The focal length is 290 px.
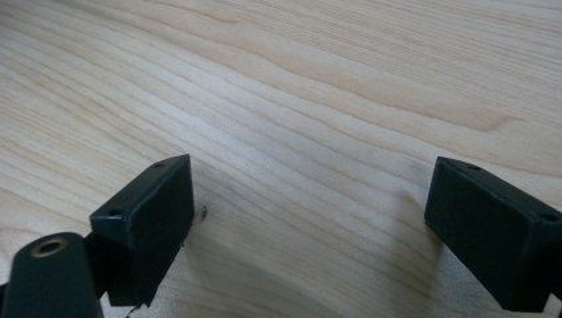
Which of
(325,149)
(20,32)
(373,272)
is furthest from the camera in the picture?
(20,32)

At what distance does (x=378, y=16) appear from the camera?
0.491 ft

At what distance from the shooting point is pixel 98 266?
0.198 feet

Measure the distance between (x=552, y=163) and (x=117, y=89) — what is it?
18.3 centimetres

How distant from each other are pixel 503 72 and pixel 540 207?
9.8 centimetres

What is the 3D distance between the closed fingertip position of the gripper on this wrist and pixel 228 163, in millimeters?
29

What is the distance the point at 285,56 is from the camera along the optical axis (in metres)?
0.137

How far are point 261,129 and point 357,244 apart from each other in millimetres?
57

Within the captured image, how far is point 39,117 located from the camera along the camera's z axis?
0.400 feet

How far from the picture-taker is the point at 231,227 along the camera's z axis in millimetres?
101

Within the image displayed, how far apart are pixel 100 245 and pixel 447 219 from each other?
0.088m

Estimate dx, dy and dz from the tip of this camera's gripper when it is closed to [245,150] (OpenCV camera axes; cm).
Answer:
(-2.3, -1.0, 0.2)

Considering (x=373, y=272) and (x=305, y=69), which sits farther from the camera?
(x=305, y=69)

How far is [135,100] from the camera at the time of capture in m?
0.126

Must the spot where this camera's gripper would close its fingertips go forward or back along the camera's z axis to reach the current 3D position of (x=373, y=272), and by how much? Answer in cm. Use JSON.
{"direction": "back", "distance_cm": 1.8}

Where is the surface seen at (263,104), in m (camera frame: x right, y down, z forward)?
(-0.007, -0.024, 0.124)

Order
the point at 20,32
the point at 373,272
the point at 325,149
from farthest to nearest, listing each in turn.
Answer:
the point at 20,32 → the point at 325,149 → the point at 373,272

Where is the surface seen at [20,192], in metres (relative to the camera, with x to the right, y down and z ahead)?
(-0.097, 0.013, 0.107)

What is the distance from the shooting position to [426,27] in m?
0.146

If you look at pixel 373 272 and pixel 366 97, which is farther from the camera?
pixel 366 97

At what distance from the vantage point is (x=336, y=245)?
0.098 metres

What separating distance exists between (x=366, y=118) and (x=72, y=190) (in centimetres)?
11.8

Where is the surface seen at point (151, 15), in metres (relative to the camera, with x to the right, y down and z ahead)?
(-0.068, -0.076, 0.151)

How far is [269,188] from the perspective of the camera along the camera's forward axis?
0.351 ft

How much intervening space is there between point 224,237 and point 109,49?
4.37 inches

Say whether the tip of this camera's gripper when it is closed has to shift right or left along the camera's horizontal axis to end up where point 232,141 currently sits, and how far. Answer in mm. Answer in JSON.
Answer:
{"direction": "left", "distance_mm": 28}

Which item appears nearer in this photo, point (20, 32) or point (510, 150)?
point (510, 150)
